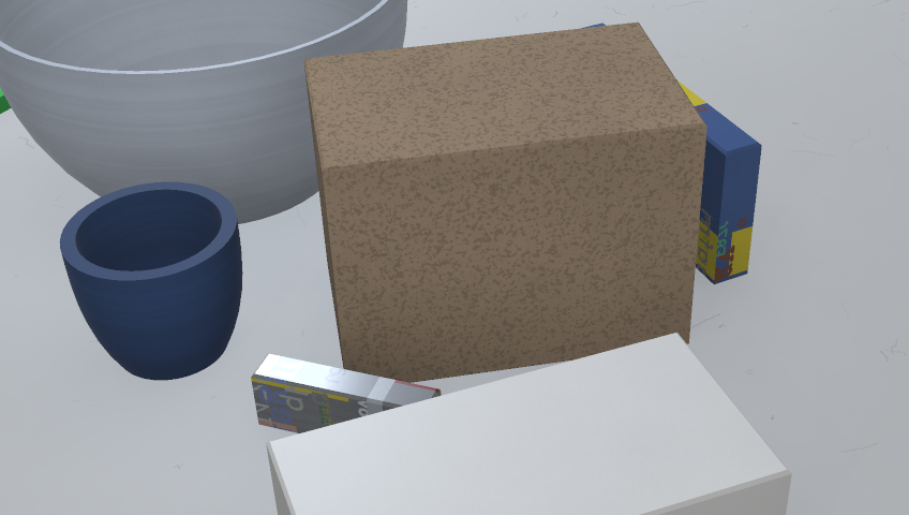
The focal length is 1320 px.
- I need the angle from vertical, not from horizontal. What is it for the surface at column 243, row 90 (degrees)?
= 2
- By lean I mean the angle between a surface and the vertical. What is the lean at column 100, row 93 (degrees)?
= 1
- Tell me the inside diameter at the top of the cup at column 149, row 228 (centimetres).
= 4.1
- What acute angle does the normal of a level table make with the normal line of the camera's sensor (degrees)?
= 55
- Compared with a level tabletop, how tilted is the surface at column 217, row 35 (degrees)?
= 61
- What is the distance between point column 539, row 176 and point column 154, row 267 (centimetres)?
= 12.9
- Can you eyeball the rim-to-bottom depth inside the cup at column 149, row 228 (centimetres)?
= 3.9
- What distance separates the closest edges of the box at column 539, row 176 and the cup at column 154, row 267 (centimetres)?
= 2.5
